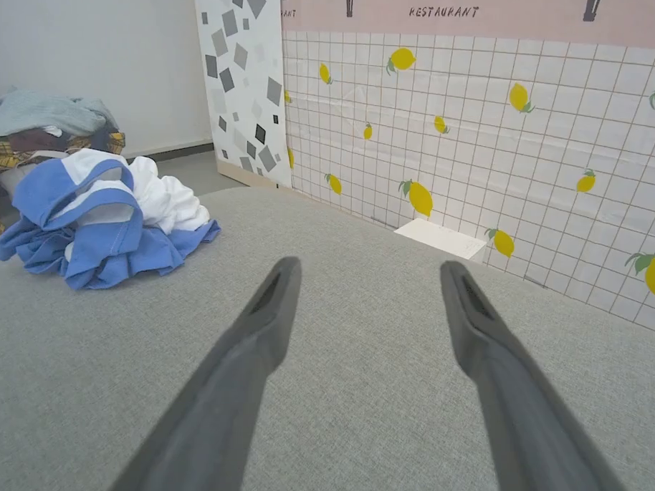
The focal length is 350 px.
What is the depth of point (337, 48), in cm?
99.5
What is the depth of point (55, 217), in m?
0.338
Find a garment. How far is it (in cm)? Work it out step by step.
Pixel: (79, 236)
Edges: (16, 189), (183, 258)
Size in pixels = sqrt((183 - 16)**2 + (258 - 189)**2) = 181 px
Actual size ~ 18.5 cm
Distance = focal length * actual size / size in pixels = 350 * 18.5 / 181 = 35.8 cm
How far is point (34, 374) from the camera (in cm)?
26.6
